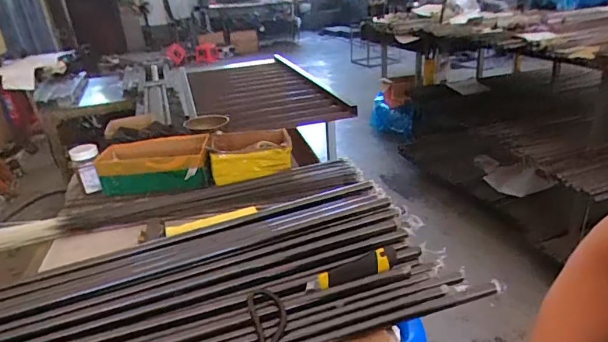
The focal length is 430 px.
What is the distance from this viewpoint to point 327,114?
64.85 inches

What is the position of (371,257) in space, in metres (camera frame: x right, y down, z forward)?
(0.114, 0.146, 0.721)

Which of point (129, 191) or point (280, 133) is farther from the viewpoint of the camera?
point (280, 133)

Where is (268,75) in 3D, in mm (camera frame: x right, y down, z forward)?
(-171, -455, 2036)

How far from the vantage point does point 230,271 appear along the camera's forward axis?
2.253ft

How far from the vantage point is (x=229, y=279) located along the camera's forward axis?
680 millimetres

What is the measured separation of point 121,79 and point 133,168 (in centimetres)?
170.7

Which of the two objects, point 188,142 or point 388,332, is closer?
point 388,332

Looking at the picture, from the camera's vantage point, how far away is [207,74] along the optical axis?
2.222 metres

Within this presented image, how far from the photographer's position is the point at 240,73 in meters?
2.185

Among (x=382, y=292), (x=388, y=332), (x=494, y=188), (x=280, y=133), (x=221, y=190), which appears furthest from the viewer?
(x=494, y=188)

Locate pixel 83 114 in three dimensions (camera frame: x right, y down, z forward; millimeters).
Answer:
(-1170, -298, 2260)

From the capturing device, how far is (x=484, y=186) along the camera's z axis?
2387 millimetres

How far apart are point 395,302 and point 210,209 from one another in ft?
1.587

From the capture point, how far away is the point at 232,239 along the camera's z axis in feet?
2.428

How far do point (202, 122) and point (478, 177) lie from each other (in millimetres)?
1805

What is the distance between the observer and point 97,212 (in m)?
0.988

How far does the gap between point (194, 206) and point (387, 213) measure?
45.0cm

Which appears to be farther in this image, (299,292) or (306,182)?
(306,182)

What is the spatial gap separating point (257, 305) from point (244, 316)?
2.5cm

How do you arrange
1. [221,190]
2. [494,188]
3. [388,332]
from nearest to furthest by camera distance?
[388,332] < [221,190] < [494,188]

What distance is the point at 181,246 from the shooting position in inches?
28.81

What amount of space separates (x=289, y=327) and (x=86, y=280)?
0.337m
